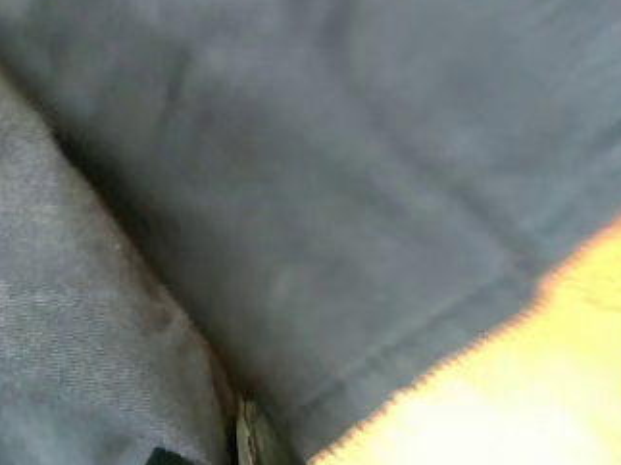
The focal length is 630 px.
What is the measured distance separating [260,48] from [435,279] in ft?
0.210

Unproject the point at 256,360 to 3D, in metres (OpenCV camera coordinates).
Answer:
(-0.012, 0.029, 0.142)

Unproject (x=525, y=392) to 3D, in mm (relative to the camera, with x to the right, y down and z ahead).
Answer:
(48, 36, 151)

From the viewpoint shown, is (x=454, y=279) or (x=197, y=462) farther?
(x=454, y=279)

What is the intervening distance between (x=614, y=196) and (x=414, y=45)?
57mm

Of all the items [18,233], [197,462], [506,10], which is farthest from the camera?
[506,10]

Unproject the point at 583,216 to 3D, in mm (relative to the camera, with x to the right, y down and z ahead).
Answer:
(61, -4, 147)

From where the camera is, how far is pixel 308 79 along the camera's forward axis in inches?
5.31

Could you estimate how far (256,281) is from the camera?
0.458 feet

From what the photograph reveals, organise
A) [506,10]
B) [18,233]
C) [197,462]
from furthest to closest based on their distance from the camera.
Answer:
1. [506,10]
2. [18,233]
3. [197,462]

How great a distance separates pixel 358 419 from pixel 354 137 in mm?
64

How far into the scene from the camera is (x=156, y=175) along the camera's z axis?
13.4 centimetres

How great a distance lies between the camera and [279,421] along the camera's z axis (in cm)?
14.4

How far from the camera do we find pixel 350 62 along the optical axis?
0.447ft

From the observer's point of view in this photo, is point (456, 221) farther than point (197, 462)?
Yes

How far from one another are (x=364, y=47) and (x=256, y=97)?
2.6 cm

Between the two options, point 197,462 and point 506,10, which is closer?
point 197,462

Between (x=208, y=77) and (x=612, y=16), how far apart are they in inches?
3.53

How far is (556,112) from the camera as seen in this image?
14.3cm

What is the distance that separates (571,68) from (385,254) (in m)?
0.058

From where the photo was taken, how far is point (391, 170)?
14.0 centimetres

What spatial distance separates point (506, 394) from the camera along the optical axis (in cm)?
15.1

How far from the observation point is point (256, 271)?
13.9 centimetres
